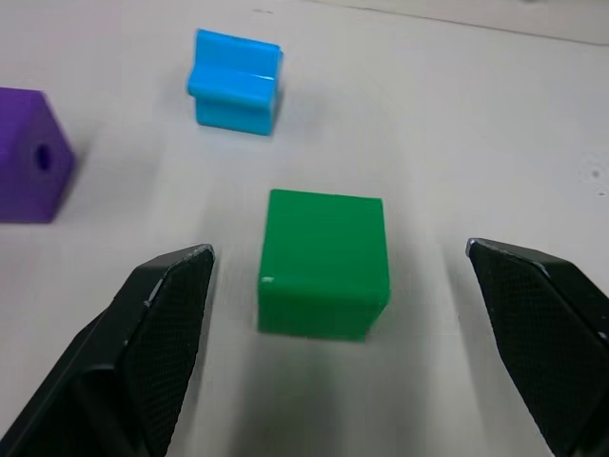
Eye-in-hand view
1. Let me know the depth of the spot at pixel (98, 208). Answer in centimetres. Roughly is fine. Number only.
11
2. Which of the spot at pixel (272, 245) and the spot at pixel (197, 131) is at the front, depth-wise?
spot at pixel (272, 245)
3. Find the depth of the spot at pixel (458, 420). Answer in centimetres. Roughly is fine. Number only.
9
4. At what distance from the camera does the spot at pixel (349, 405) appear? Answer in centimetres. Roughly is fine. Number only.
9
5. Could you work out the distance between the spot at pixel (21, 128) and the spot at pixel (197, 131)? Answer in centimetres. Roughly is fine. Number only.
6
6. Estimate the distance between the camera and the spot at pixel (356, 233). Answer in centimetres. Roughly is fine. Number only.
9
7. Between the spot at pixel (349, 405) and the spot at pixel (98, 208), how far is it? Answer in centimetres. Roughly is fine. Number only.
9
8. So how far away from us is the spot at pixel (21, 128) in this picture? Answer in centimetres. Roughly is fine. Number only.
9
